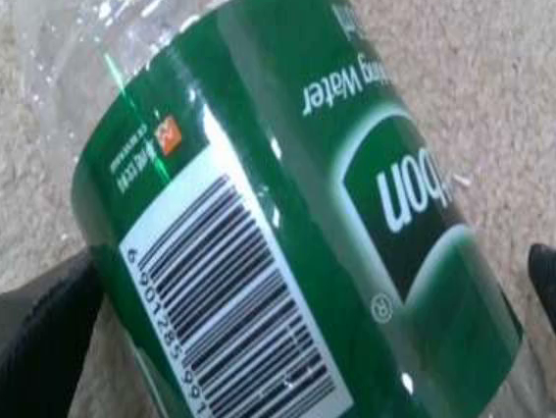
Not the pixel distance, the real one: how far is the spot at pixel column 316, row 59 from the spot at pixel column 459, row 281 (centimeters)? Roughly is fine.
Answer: 4 centimeters.
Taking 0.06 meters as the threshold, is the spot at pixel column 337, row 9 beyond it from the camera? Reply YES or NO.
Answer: YES.
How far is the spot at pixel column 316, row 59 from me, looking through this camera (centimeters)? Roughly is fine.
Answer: 9 centimeters.
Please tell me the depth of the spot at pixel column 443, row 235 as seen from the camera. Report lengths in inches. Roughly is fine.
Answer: 4 inches.
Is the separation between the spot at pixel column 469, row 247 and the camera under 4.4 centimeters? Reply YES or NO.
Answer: NO.
